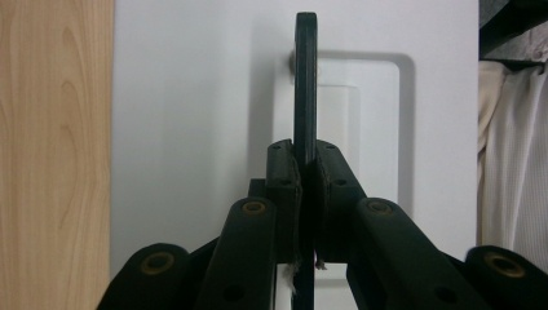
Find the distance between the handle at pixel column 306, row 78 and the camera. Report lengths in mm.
around 95 millimetres
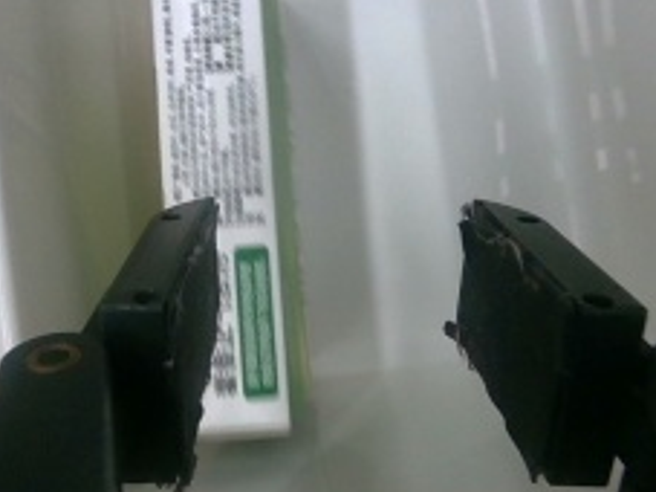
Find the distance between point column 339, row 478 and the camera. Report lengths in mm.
around 250 millimetres
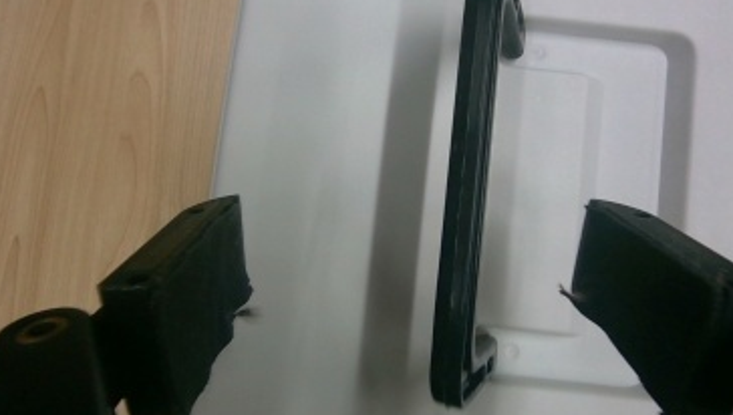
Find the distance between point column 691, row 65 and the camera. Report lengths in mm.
around 134 millimetres
